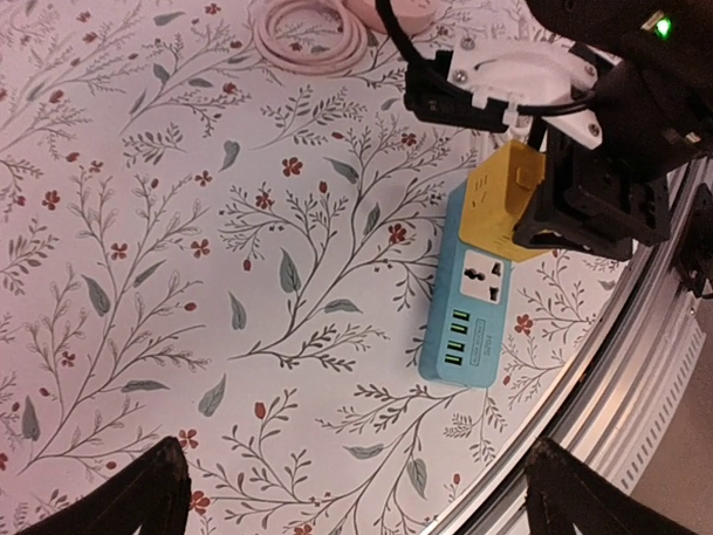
**Roughly how far is pixel (581, 501) from pixel (535, 500) in the actual scene?**
24 millimeters

**Roughly how far is pixel (615, 425) from pixel (571, 162) in the actual scene?**
294 millimeters

**Roughly how far is pixel (135, 176) from pixel (600, 128) in the actual scene?**
303 millimeters

**Pick the nearer of pixel (535, 500) and pixel (581, 501).**
pixel (581, 501)

**quick check: pixel (571, 162) or pixel (650, 348) closer to cam?**
pixel (571, 162)

**Which sits further from the lens, pixel (615, 425) or pixel (135, 176)?**
pixel (615, 425)

